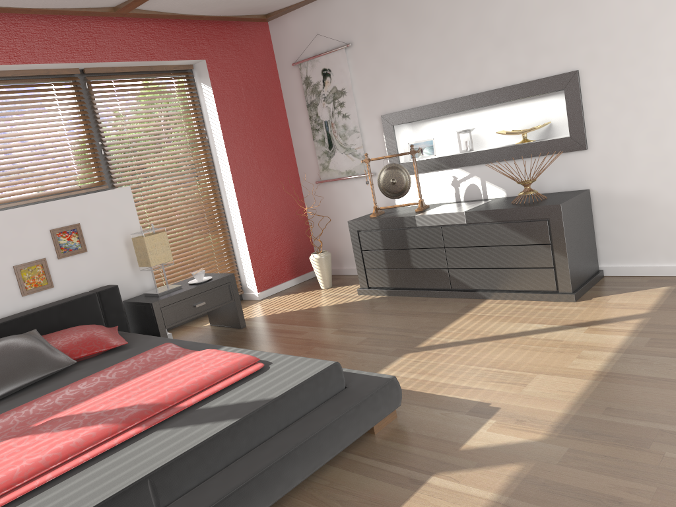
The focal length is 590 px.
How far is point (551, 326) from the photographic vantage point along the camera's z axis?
3244mm

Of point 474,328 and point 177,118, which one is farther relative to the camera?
point 177,118

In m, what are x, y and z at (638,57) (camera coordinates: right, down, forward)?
(1.80, -1.18, 3.51)

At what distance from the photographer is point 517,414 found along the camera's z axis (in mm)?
2368

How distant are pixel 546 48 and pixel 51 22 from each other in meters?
3.32

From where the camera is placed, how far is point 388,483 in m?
2.07

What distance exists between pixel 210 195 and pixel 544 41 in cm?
292

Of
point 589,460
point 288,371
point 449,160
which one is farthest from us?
point 449,160

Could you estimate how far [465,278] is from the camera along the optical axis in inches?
159

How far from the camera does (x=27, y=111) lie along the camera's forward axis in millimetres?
4018

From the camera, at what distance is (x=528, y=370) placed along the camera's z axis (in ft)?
9.04

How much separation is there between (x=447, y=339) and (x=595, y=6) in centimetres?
223

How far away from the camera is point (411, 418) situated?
251cm

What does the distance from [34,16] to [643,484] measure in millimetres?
4276

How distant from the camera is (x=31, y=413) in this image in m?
2.48

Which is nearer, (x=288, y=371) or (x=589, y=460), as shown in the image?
(x=589, y=460)

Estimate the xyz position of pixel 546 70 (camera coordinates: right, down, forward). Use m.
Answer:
(1.38, -1.21, 3.88)

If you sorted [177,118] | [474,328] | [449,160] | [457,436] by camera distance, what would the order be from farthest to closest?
[177,118] > [449,160] > [474,328] > [457,436]

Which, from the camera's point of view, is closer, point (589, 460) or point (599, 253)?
point (589, 460)

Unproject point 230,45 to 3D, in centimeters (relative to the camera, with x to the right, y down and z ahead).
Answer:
(-93, -180, 507)

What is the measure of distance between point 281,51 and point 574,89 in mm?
2715

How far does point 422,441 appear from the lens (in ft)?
7.57

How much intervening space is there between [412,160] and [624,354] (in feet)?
8.35
